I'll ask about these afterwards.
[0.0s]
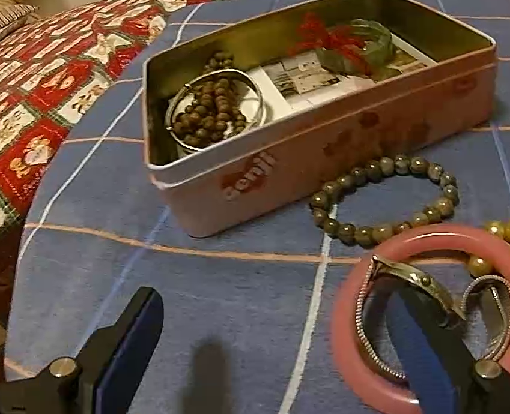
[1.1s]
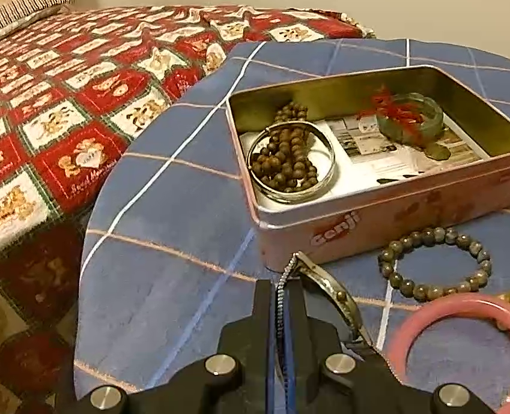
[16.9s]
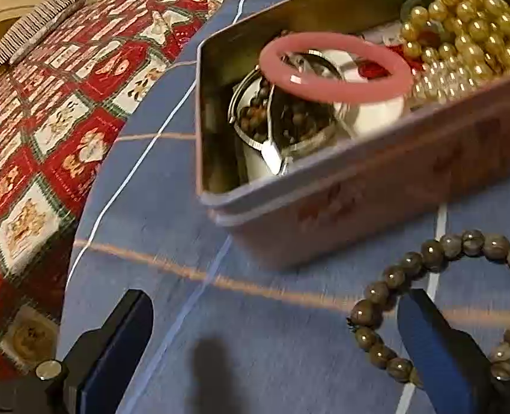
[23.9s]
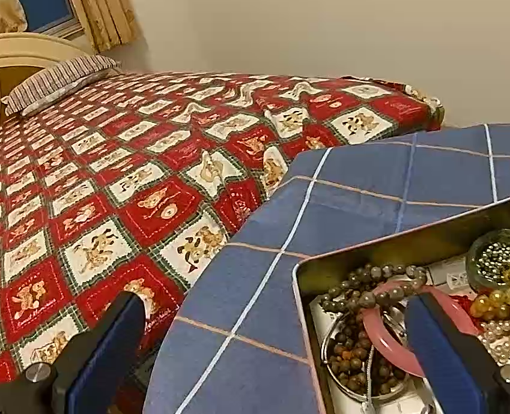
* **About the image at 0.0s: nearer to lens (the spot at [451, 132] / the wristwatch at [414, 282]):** the wristwatch at [414, 282]
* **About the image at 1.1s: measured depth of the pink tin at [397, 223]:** 21 cm
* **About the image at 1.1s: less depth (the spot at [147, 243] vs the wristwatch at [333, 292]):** the wristwatch at [333, 292]
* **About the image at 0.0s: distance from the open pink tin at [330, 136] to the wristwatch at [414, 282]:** 8 cm
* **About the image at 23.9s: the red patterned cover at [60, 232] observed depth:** 44 cm
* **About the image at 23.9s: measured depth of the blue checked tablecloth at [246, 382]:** 22 cm
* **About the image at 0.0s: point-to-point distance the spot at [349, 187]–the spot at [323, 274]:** 5 cm
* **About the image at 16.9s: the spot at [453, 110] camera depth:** 10 cm
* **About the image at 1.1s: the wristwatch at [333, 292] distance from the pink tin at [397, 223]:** 10 cm
